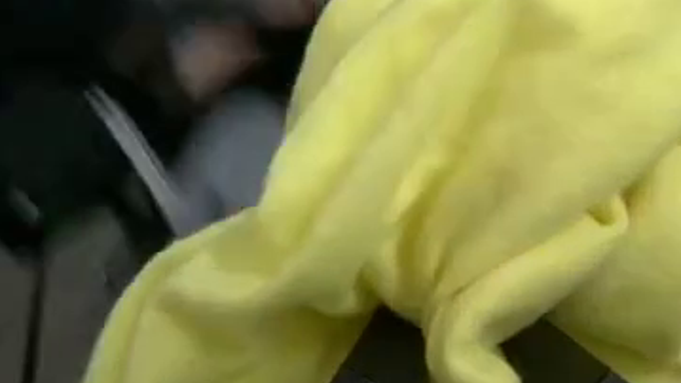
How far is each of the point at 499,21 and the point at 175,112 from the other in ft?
2.219

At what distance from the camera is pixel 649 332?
0.318 feet

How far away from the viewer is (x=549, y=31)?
97 mm

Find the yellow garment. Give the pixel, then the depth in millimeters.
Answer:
(454,338), 80 millimeters

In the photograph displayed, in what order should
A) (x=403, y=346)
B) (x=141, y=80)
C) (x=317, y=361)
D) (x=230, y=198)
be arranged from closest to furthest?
(x=403, y=346) → (x=317, y=361) → (x=230, y=198) → (x=141, y=80)

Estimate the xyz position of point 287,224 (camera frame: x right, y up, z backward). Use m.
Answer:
(-0.008, -0.005, -0.100)

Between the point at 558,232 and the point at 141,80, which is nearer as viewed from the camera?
the point at 558,232

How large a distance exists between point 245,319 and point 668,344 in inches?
2.78

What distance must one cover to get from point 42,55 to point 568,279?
68.3 centimetres

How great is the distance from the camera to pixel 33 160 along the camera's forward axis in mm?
762

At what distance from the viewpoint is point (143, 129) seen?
2.377 feet

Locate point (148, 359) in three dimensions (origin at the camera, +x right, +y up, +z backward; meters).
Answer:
(-0.032, -0.028, -0.108)

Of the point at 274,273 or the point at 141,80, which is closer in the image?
the point at 274,273

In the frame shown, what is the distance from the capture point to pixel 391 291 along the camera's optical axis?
94 mm

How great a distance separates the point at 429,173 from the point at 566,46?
0.099 feet

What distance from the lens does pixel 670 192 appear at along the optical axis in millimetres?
96

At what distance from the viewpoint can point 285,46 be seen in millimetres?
692

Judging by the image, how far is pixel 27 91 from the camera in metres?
0.696
